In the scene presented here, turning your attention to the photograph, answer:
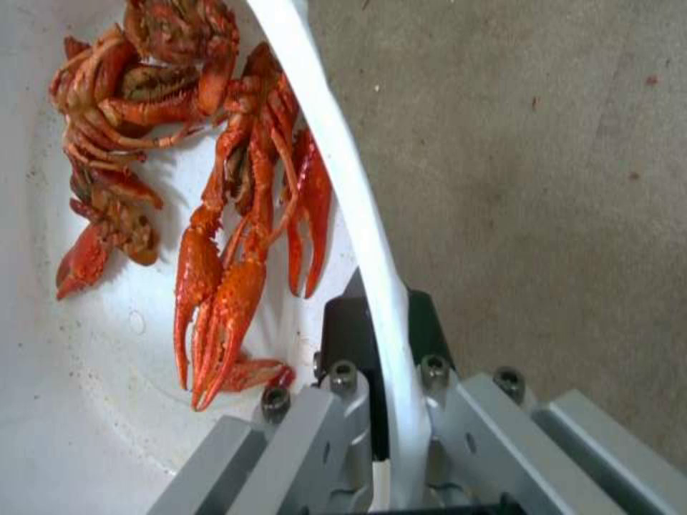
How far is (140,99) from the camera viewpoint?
0.479ft

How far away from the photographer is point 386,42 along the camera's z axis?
2.198 ft

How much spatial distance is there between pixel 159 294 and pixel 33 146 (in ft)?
0.251

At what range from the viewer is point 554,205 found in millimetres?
640

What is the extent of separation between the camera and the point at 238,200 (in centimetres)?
14.9

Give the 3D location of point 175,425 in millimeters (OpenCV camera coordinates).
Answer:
(-93, 67, 189)

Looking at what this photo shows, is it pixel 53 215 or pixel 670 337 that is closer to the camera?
pixel 53 215

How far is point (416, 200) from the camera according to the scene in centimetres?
70.3

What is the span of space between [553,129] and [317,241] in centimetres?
62.6

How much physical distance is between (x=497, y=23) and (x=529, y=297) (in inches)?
15.08

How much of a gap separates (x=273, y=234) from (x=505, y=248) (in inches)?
24.37

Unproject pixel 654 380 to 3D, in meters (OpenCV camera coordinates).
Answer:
(0.567, 0.166, 0.648)

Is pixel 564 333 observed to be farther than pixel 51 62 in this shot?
Yes

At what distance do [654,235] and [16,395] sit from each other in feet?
2.735

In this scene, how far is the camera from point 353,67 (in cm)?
69.3

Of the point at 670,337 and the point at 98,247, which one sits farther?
the point at 670,337

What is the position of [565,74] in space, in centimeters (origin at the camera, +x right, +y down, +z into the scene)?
(38.0, -24.1, 60.6)

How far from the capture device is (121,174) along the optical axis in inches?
6.28

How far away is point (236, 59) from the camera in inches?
5.64

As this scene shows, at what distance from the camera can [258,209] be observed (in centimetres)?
14.9

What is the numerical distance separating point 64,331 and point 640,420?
0.881m
